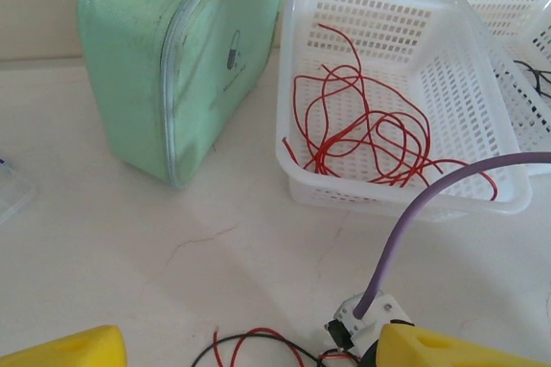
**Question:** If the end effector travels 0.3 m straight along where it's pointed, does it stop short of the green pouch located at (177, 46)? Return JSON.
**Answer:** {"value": false}

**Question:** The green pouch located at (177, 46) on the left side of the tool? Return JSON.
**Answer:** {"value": true}

